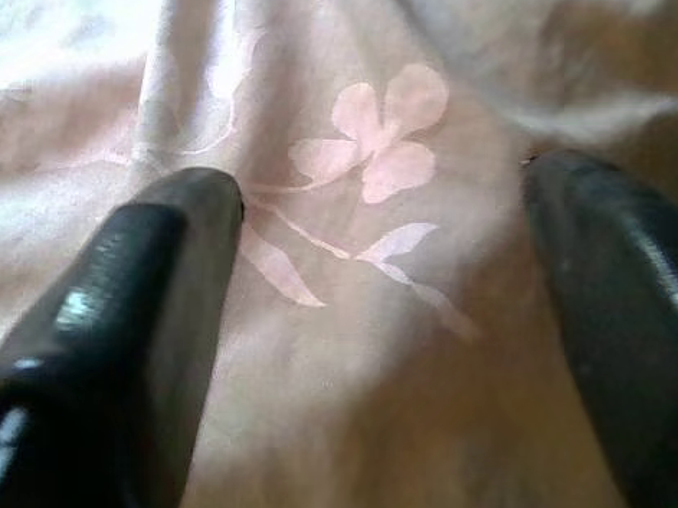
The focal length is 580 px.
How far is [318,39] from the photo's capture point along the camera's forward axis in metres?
0.172

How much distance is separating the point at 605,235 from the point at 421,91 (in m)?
0.095

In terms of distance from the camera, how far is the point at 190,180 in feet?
0.291

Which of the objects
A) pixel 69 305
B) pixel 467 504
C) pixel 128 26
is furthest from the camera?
pixel 128 26

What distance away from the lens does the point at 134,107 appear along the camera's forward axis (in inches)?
6.86

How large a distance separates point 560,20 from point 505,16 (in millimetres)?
15

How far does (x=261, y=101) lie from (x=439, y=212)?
0.065 metres

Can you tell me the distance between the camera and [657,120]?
5.54 inches

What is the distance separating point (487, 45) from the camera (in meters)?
0.156

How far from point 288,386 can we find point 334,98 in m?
0.081

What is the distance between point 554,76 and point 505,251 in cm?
5.7

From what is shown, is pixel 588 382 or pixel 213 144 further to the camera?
pixel 213 144

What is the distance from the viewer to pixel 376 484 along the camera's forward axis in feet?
0.368

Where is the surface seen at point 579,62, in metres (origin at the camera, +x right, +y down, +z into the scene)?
(0.064, -0.051, 0.148)

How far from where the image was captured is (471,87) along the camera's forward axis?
15.0cm

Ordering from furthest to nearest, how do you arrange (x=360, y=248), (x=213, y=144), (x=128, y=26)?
(x=128, y=26) > (x=213, y=144) > (x=360, y=248)

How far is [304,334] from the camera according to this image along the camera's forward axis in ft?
0.409

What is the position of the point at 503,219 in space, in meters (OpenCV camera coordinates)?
(0.036, -0.008, 0.125)

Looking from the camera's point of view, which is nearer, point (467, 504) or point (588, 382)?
point (588, 382)

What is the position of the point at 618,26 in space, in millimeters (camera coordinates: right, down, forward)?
(77, -63, 152)

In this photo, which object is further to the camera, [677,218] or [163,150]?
[163,150]

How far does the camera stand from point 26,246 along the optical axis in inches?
6.24

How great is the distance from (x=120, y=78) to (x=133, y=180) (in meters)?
0.045
